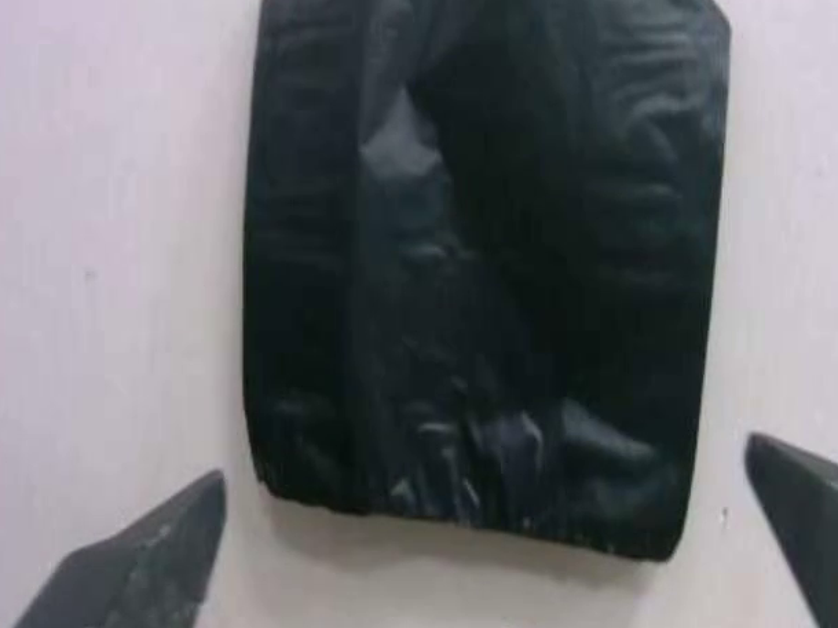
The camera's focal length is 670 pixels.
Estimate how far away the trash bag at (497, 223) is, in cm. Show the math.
Actual size ~ 30.1 cm
Edges: (246, 204), (714, 240)
Size in pixels = sqrt((714 - 246)**2 + (240 - 204)**2) = 469 px
Depth = focal length * actual size / size in pixels = 670 * 30.1 / 469 = 43.0 cm
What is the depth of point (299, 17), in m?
0.438
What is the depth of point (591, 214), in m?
0.407
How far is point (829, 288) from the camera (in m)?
0.410
